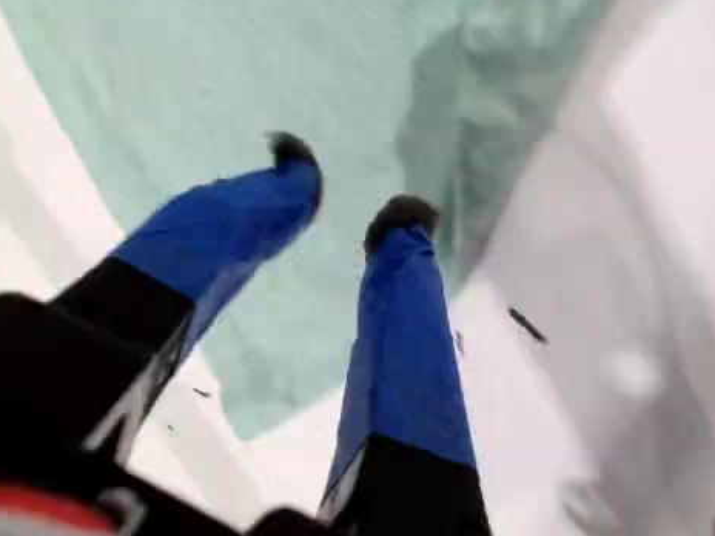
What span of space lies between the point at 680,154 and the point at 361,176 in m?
0.105

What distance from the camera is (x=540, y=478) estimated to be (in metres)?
0.259

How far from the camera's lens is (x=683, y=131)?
0.214 metres

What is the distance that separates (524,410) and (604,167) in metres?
0.086

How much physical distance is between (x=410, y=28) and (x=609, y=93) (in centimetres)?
6.5

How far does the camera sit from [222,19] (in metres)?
0.286

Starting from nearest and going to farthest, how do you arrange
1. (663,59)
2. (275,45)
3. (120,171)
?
(663,59) → (275,45) → (120,171)

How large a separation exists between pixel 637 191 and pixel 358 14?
107 millimetres

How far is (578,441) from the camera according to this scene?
24.8 cm

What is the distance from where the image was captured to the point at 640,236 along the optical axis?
22.6 cm

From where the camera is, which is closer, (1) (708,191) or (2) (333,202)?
(1) (708,191)

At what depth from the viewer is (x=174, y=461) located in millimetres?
352

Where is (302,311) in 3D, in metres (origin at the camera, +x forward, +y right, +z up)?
(0.295, -0.021, -0.017)

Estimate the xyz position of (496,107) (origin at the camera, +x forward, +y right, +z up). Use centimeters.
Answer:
(23.7, 4.4, 5.0)

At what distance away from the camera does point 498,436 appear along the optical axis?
264mm

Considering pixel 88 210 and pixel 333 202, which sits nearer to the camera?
pixel 333 202

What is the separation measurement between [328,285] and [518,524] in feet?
0.362

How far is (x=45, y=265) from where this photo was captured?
40.3cm

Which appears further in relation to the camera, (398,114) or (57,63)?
(57,63)

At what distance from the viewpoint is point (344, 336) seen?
0.285 m

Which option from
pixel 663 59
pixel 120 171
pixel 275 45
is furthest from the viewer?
pixel 120 171

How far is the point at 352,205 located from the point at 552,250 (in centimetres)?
7.4

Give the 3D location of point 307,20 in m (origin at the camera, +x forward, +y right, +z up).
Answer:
(0.264, -0.017, 0.085)
